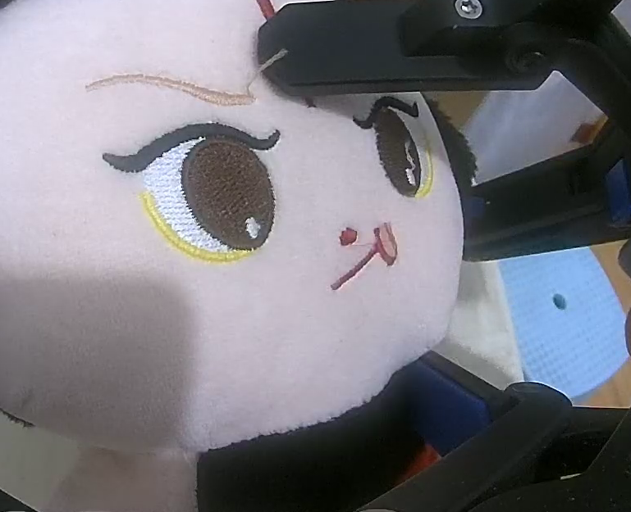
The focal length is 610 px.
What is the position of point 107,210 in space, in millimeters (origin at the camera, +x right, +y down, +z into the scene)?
(-33, -7, 95)

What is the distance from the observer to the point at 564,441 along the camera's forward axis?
88 millimetres

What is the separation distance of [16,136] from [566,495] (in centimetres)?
9.9

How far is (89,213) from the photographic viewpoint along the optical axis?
3.67 inches

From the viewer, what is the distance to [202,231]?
10.3cm

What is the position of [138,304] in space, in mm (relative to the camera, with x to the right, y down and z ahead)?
(-29, 8, 97)

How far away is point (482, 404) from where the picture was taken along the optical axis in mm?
102

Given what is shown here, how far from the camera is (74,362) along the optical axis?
96mm

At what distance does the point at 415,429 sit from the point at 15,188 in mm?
88

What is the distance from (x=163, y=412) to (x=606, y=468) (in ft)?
0.23

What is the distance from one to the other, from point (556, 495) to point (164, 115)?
85 mm

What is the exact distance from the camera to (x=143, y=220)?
0.10 metres

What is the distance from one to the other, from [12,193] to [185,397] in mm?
45

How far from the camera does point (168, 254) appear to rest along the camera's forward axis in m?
0.10

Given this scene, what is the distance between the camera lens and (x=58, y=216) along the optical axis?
0.299ft

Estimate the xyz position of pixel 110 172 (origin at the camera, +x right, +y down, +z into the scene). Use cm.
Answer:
(-3.3, -1.4, 9.6)

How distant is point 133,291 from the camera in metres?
0.10
